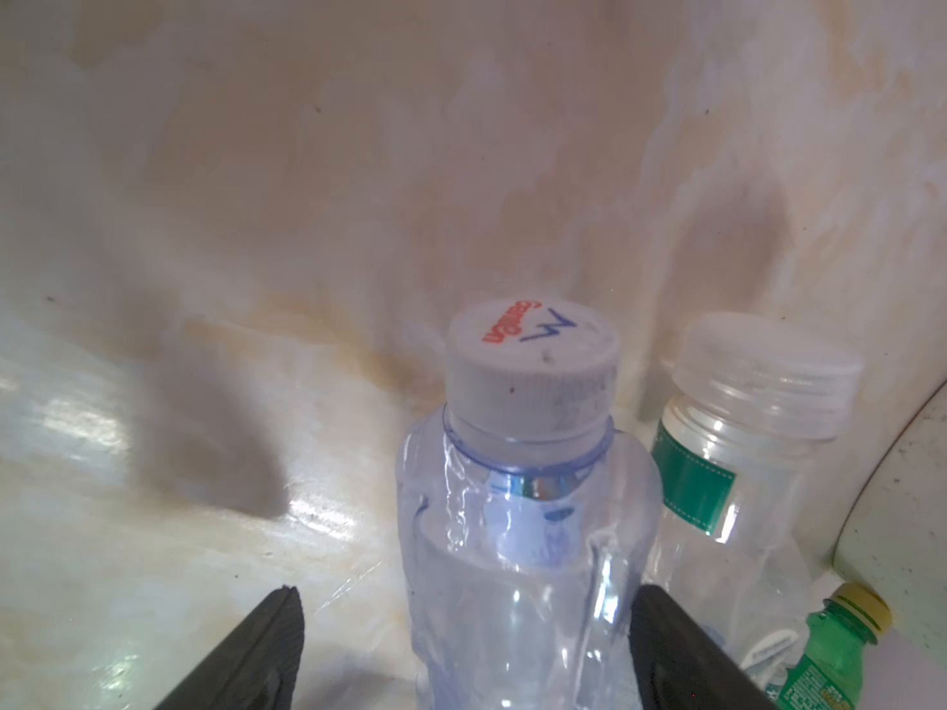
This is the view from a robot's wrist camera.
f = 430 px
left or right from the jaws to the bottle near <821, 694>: right
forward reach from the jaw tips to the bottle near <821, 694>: 8.9 cm
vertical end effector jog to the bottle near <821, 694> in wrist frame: 20.0 cm down
